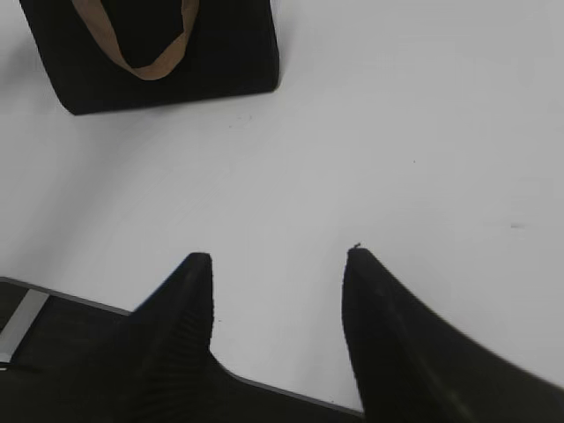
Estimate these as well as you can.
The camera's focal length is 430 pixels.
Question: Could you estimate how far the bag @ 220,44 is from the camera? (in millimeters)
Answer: 397

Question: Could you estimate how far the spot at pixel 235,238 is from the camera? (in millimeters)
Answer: 333

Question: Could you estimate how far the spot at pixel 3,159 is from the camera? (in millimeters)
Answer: 419

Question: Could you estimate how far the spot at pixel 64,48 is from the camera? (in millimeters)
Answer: 414

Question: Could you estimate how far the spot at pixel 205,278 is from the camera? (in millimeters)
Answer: 105

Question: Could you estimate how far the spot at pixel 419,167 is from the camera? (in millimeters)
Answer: 345

